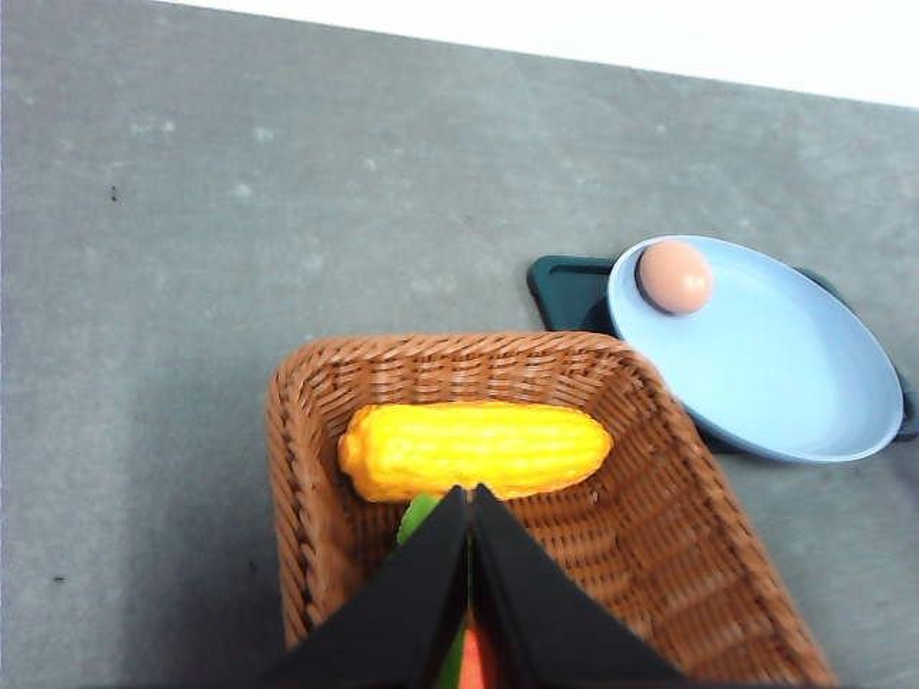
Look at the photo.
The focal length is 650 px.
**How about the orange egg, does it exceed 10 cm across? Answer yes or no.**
no

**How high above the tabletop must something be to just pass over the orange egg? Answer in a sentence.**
Measured up from the tabletop, the highest point of the orange egg is at 4.5 cm.

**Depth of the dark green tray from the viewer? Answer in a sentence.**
The camera sees the dark green tray at a depth of 47.1 cm.

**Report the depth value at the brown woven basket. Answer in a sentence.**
From the lens, the brown woven basket is about 31.5 cm away.

